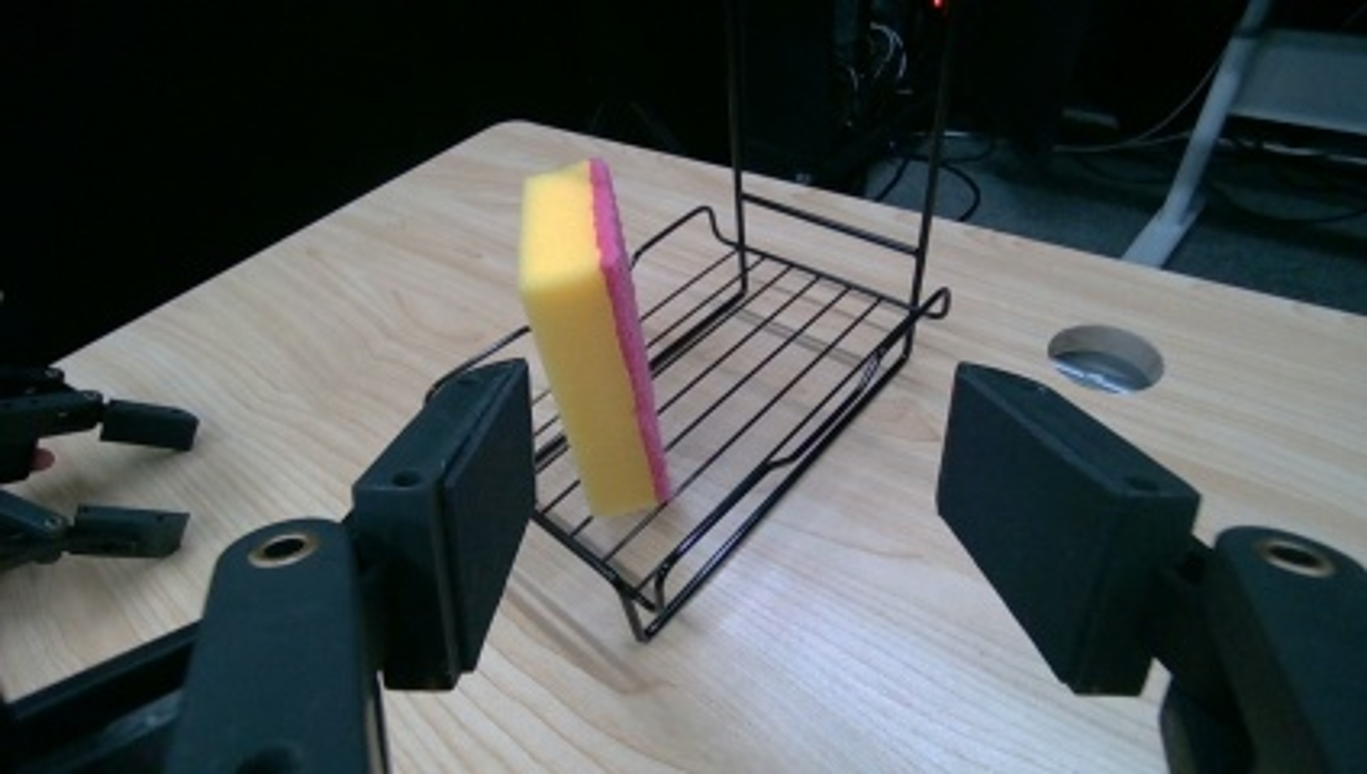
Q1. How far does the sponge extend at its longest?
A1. 12 cm

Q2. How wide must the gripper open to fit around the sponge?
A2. 3 cm

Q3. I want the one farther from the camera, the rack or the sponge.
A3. the rack

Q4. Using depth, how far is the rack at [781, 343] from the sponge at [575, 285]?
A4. 20 cm

